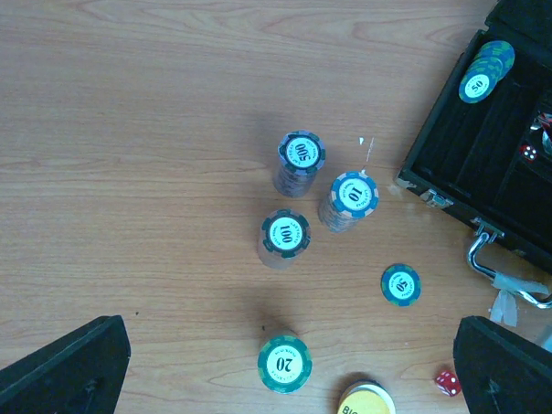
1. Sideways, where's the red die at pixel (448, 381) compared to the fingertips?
right by 146 millimeters
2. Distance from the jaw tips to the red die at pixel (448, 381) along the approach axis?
around 160 millimeters
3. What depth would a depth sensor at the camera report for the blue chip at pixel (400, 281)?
around 348 millimeters
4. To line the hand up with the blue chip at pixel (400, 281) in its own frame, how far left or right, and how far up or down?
right by 107 millimeters and down by 138 millimeters
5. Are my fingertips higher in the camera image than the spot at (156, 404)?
yes
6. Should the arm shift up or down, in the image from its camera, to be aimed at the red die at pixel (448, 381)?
down
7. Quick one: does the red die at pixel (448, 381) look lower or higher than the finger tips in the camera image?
lower
